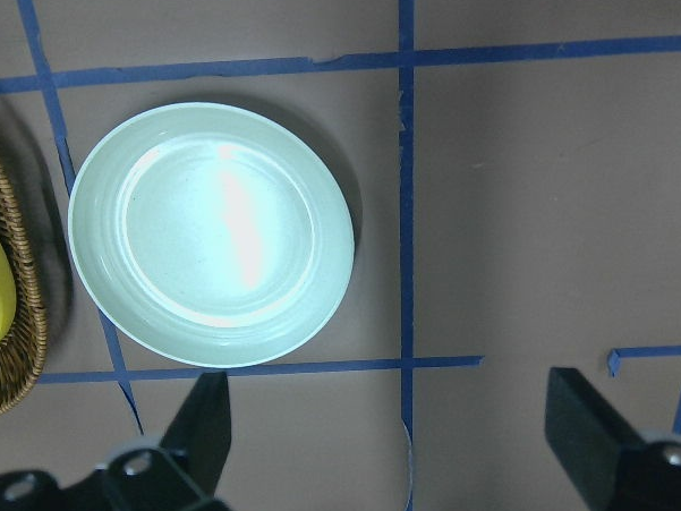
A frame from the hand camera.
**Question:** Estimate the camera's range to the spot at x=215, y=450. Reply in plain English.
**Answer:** Looking through the camera, the spot at x=215, y=450 is about 13.0 centimeters away.

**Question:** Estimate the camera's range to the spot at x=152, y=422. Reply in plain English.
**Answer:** Looking through the camera, the spot at x=152, y=422 is about 46.6 centimeters away.

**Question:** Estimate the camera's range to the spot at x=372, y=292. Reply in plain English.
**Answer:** Looking through the camera, the spot at x=372, y=292 is about 41.1 centimeters away.

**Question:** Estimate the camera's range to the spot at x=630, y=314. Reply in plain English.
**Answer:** Looking through the camera, the spot at x=630, y=314 is about 41.7 centimeters away.

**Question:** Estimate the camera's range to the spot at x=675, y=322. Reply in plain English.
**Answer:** Looking through the camera, the spot at x=675, y=322 is about 42.0 centimeters away.

